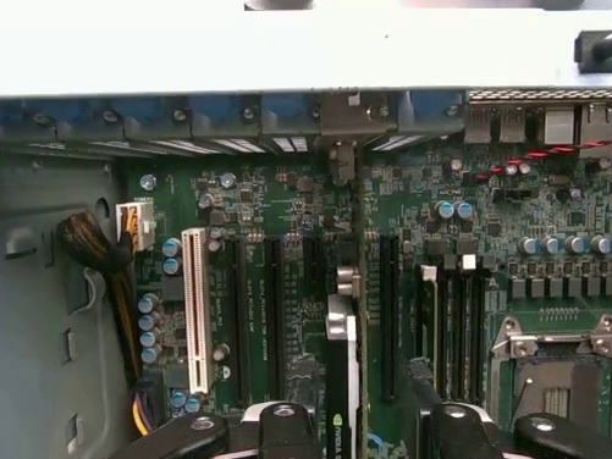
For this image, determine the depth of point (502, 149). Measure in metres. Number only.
0.249

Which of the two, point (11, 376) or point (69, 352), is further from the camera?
point (69, 352)

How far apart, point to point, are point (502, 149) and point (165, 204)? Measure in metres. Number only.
0.180

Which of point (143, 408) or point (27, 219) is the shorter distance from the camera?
point (27, 219)

